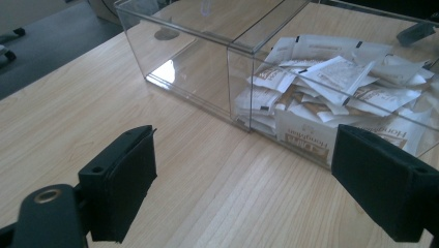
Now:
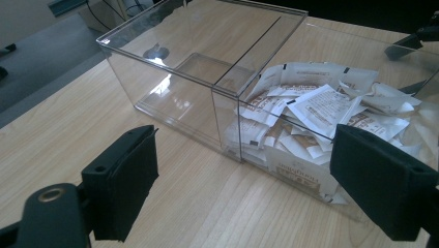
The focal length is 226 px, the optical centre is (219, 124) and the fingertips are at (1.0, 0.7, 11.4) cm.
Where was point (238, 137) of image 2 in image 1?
[249, 104]
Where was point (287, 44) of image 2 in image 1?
[299, 18]
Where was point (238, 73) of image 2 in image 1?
[257, 33]
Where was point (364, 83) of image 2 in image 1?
[377, 57]
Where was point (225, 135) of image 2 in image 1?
[235, 103]
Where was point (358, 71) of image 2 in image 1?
[371, 46]
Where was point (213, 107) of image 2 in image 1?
[227, 76]
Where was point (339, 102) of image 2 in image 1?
[351, 70]
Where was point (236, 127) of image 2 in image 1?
[247, 94]
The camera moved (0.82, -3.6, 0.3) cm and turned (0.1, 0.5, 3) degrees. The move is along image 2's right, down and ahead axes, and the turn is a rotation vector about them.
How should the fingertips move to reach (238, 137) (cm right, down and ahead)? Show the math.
Match in image 1: (249, 104)
Lens distortion: small
Without the rotation = (249, 104) rotated by (-0.1, -0.5, -3) degrees = (246, 103)
Shift in y = 103 - 137 = -34 px
Pixels from centre = 103 - 124 = -21 px
Depth = (focal length * move down - pixels from centre * move ahead) / shift = (226 * (-3.6) - (-21) * 0.3) / (-34) = (-813.6 - (-6.3)) / (-34) = -807.3 / (-34) = 23.7 cm
Right of the camera = (x - centre x) * depth / focal length = (238 - 219) * 23.7 / 226 = 2.0 cm
Down from the camera = (y - centre y) * depth / focal length = (137 - 124) * 23.7 / 226 = 1.4 cm
Offset = (right, down, depth) - fingertips = (2.0, 1.4, 23.7) - (1.0, 0.7, 11.4) = (1.0, 0.7, 12.3) cm
Between the fingers? no
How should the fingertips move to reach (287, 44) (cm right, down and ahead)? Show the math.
Match in image 1: (299, 18)
Lens distortion: small
Without the rotation = (299, 18) rotated by (-0.1, -0.5, -3) degrees = (291, 15)
Shift in y = 15 - 44 = -29 px
Pixels from centre = 15 - 124 = -109 px
Depth = (focal length * move down - pixels from centre * move ahead) / shift = (226 * (-3.6) - (-109) * 0.3) / (-29) = (-813.6 - (-32.7)) / (-29) = -780.9 / (-29) = 26.9 cm
Right of the camera = (x - centre x) * depth / focal length = (287 - 219) * 26.9 / 226 = 8.1 cm
Down from the camera = (y - centre y) * depth / focal length = (44 - 124) * 26.9 / 226 = -9.5 cm
Offset = (right, down, depth) - fingertips = (8.1, -9.5, 26.9) - (1.0, 0.7, 11.4) = (7.1, -10.2, 15.5) cm
Between the fingers? no
